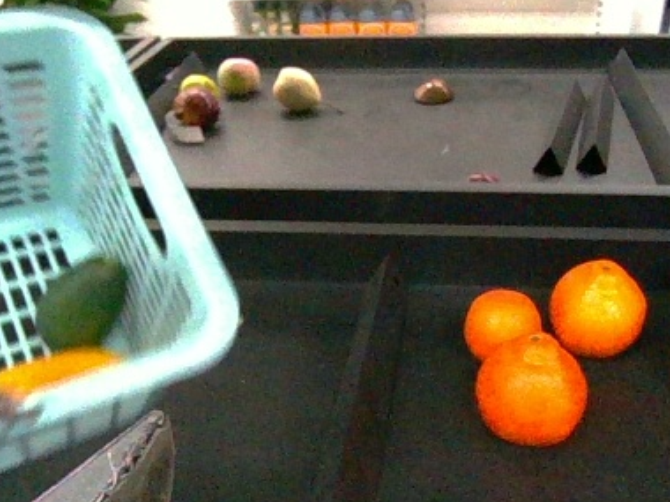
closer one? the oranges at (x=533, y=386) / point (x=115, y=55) point (x=115, y=55)
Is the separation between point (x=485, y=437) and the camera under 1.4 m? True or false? true
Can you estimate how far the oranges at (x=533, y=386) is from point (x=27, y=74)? 452 mm
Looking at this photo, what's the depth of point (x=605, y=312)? 654 mm
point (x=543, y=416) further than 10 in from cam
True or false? true
